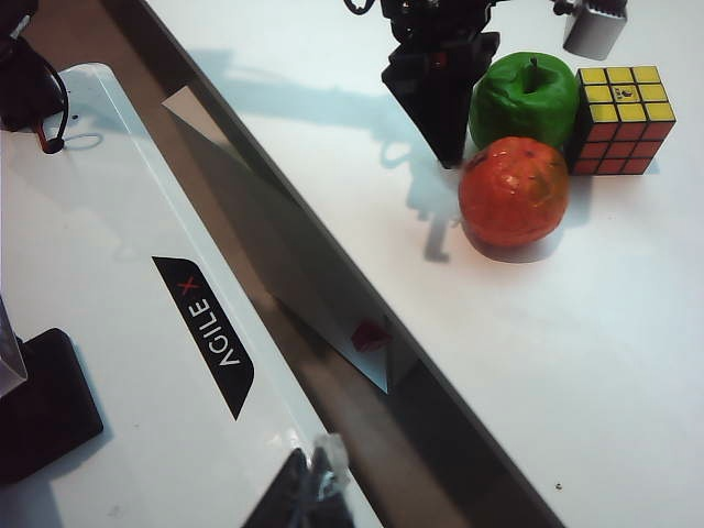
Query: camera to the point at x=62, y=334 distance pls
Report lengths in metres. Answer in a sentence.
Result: The point at x=62, y=334 is at a depth of 0.347 m.
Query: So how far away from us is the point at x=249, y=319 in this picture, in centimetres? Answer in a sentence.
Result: The z-distance from the camera to the point at x=249, y=319 is 36.9 cm.
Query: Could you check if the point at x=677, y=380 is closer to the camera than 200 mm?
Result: Nope.
